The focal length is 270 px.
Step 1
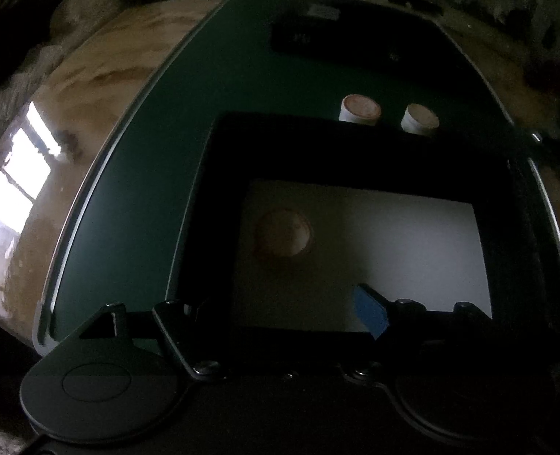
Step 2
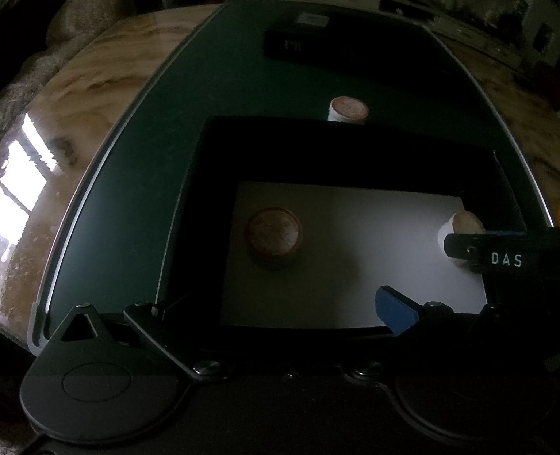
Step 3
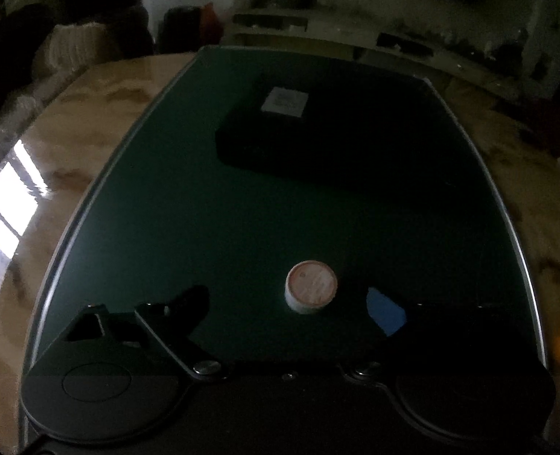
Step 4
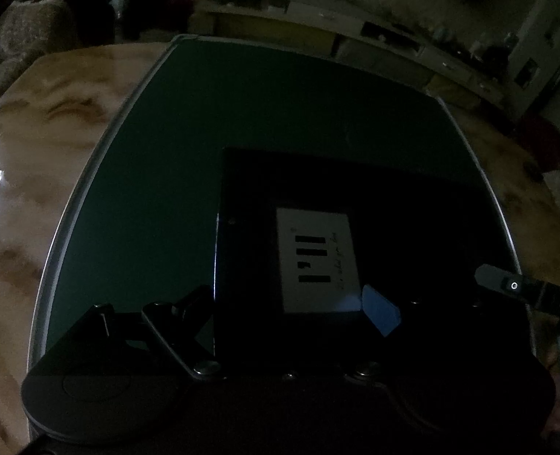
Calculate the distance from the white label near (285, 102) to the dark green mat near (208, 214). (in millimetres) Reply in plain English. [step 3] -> 165 mm or so.
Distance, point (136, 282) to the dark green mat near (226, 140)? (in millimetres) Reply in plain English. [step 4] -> Just about 171 mm.
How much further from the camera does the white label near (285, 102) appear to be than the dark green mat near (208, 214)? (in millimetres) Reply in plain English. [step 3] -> Estimated 42 mm.
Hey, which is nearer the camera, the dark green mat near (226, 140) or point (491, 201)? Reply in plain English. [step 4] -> It's the dark green mat near (226, 140).
